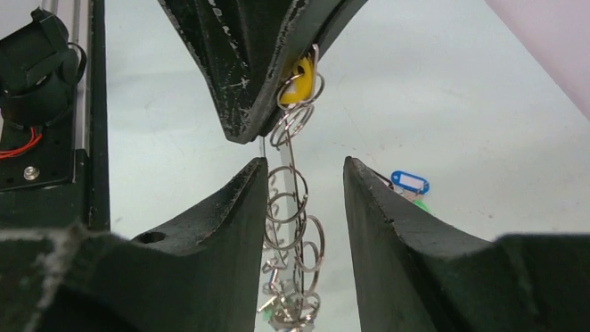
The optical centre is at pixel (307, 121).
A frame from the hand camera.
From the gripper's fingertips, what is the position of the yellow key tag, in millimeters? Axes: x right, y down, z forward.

(-3, -26, -20)

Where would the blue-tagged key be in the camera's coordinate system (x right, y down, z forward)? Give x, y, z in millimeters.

(123, 74, 483)

